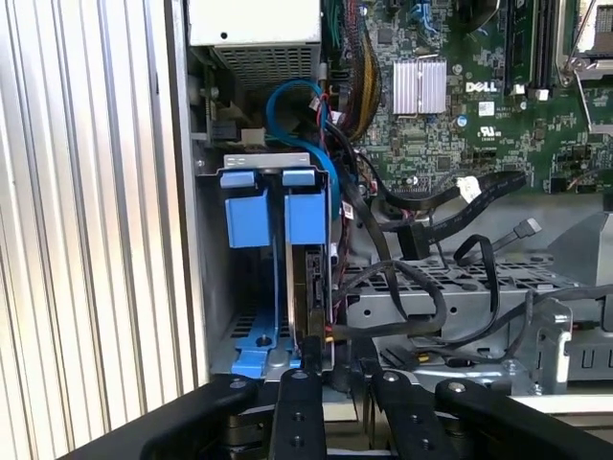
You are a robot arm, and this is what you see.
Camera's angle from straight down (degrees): 8
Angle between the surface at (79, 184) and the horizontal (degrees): 0
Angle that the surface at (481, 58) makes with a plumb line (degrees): 88
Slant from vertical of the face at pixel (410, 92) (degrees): 87
